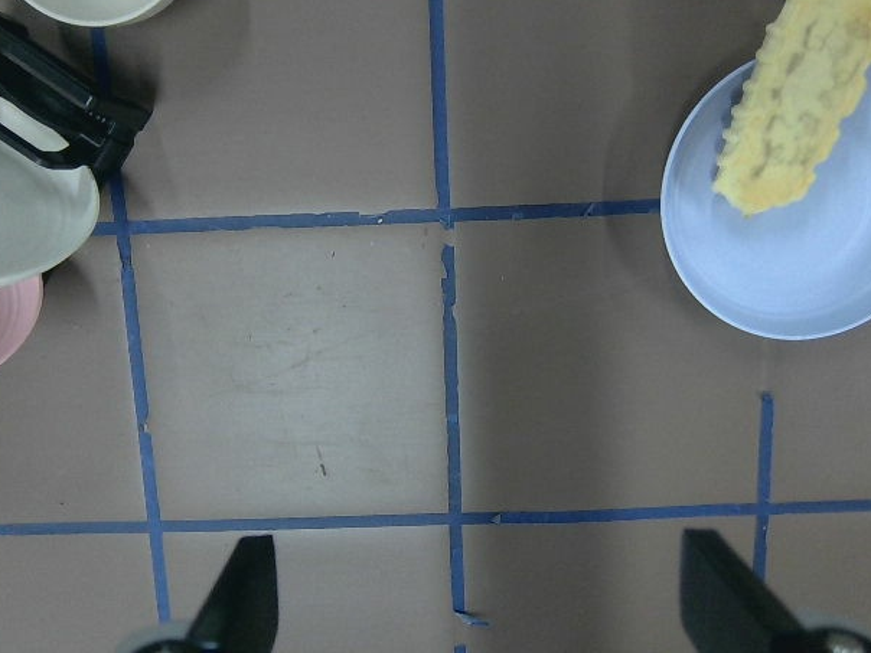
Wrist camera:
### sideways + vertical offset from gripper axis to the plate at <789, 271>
25.5 centimetres to the right, 4.8 centimetres up.

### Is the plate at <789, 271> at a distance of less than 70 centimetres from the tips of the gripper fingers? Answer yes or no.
Yes.

